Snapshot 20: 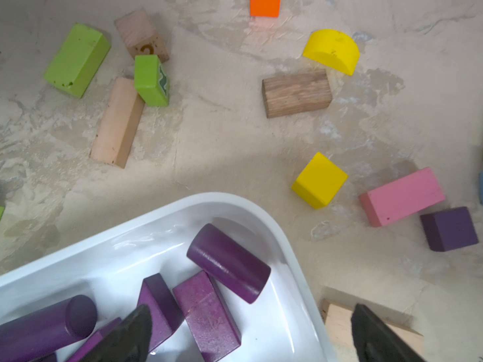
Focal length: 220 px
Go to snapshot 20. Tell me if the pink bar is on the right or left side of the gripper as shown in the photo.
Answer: Right
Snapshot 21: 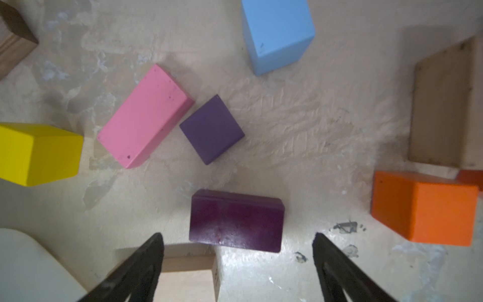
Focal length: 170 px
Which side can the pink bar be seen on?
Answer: Left
